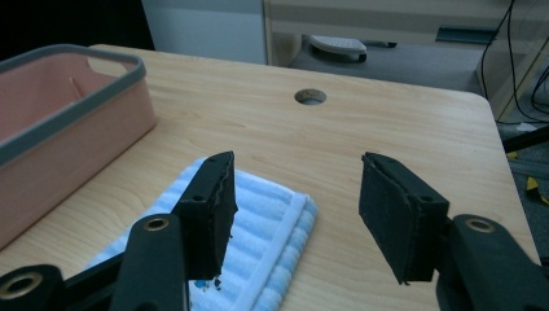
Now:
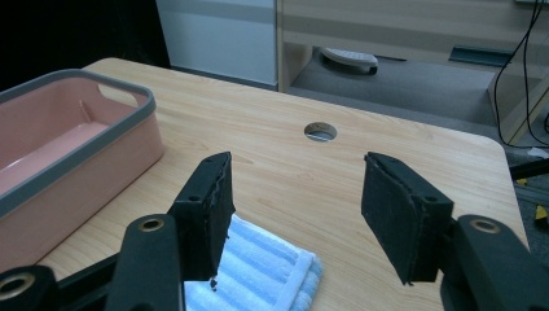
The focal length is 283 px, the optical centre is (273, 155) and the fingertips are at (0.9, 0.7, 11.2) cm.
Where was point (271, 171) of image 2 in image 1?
[263, 132]
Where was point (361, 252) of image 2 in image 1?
[354, 195]
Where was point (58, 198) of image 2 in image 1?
[54, 157]
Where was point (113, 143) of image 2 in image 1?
[104, 105]
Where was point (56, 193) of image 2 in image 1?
[51, 151]
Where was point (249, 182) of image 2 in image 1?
[242, 143]
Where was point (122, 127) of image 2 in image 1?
[111, 90]
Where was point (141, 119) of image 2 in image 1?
[132, 83]
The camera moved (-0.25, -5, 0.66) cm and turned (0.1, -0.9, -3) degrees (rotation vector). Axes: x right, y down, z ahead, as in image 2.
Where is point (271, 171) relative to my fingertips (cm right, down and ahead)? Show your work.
Same point in image 1: (263, 132)
Lens distortion: small
Without the rotation = (263, 132) rotated by (-0.1, 0.9, 3) degrees = (269, 132)
Disparity in y = 132 - 171 = -39 px
Pixels from centre = 132 - 155 = -23 px
Depth = (focal length * move down - pixels from centre * move ahead) / disparity = (283 * (-5) - (-23) * 0.66) / (-39) = (-1415 - (-15.18)) / (-39) = -1399.82 / (-39) = 35.9 cm
Right of the camera = (x - centre x) * depth / focal length = (271 - 273) * 35.9 / 283 = -0.3 cm
Down from the camera = (y - centre y) * depth / focal length = (171 - 155) * 35.9 / 283 = 2.0 cm
Offset = (right, down, depth) - fingertips = (-0.3, 2.0, 35.9) - (0.9, 0.7, 11.2) = (-1.2, 1.3, 24.7) cm
Would closing now pinch that exact spot? no
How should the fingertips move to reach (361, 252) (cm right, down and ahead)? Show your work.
Same point in image 1: (354, 195)
Lens distortion: small
Without the rotation = (354, 195) rotated by (-0.1, 0.9, 3) degrees = (357, 200)
Disparity in y = 200 - 252 = -52 px
Pixels from centre = 200 - 155 = 45 px
Depth = (focal length * move down - pixels from centre * move ahead) / disparity = (283 * (-5) - 45 * 0.66) / (-52) = (-1415 - 29.7) / (-52) = -1444.7 / (-52) = 27.8 cm
Right of the camera = (x - centre x) * depth / focal length = (361 - 273) * 27.8 / 283 = 8.6 cm
Down from the camera = (y - centre y) * depth / focal length = (252 - 155) * 27.8 / 283 = 9.5 cm
Offset = (right, down, depth) - fingertips = (8.6, 9.5, 27.8) - (0.9, 0.7, 11.2) = (7.7, 8.8, 16.6) cm
Would closing now pinch that exact spot? no
